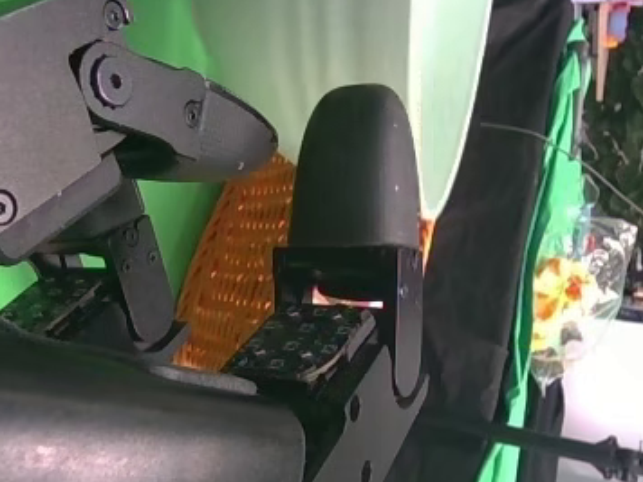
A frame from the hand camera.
Tell which is farther away: pixel (214,284) or pixel (636,425).
pixel (636,425)
is pixel (439,219) closer than 50 cm to the camera
no
Guess how far pixel (376,260) is from the lens. (Unit: cm) No need to be exact.
around 16 cm
distance camera pixel (177,83)
(Unit: cm) No need to be exact.
around 14 cm
What's the spatial distance between pixel (439,219) and pixel (620,6), in cm? No need to be exact.
around 232 cm
From this vantage point, how far off is pixel (620,6), in cm? No need to be exact.
around 289 cm
